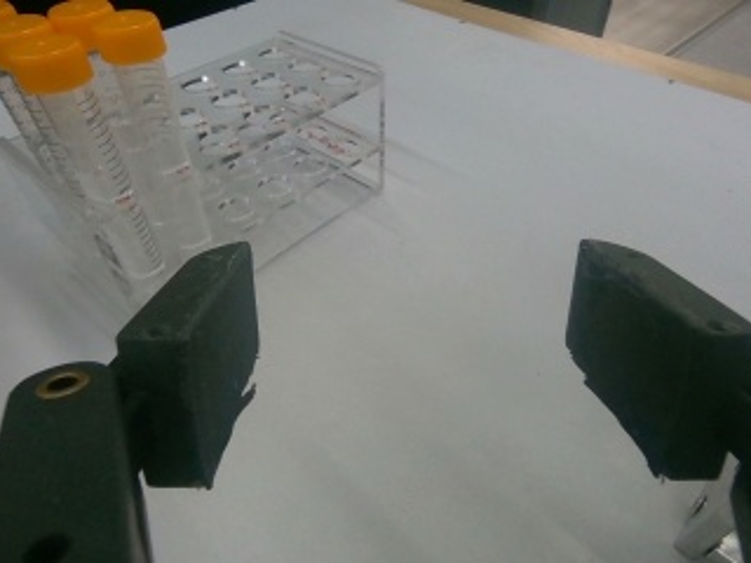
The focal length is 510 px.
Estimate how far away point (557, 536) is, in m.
0.166
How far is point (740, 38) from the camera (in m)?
2.213
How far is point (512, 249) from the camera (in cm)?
26.3
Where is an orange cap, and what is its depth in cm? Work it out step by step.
Pixel: (127, 29)
Edges: (98, 42), (160, 31)
Size in pixels = √((160 - 98)² + (42 - 31)²) = 63 px
Physical size ≈ 1.9 cm
Distance from the camera = focal length · physical size / size in pixels = 510 · 1.9 / 63 = 15.4 cm
